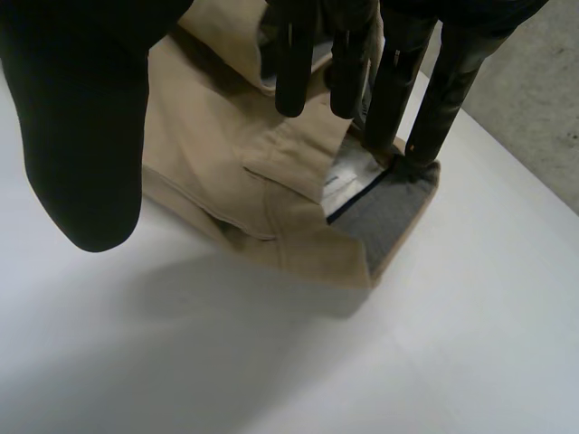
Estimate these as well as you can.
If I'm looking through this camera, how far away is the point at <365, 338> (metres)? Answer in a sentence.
The distance from the camera to the point at <365, 338> is 0.188 m.
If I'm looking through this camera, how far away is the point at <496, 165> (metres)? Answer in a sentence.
The distance from the camera to the point at <496, 165> is 0.516 m.
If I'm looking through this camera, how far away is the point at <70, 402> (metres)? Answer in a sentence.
The distance from the camera to the point at <70, 402> is 0.116 m.
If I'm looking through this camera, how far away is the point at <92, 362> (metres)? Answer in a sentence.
The distance from the camera to the point at <92, 362> is 0.126 m.
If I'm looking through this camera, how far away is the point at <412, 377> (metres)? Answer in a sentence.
The distance from the camera to the point at <412, 377> is 0.185 m.
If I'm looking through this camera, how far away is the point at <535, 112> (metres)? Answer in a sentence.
The distance from the camera to the point at <535, 112> is 0.584 m.
